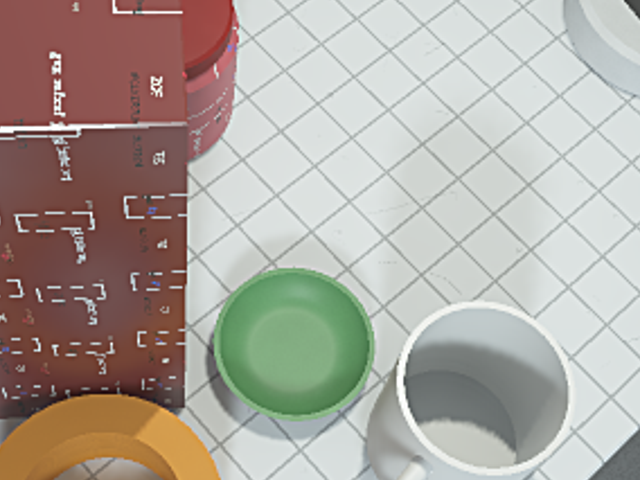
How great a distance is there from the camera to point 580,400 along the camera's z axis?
63.8cm

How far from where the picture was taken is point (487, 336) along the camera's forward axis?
1.903 ft

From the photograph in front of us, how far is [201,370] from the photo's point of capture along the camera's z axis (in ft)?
2.041

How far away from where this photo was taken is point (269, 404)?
608 millimetres

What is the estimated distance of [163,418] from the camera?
561 mm

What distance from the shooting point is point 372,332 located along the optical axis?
0.623m
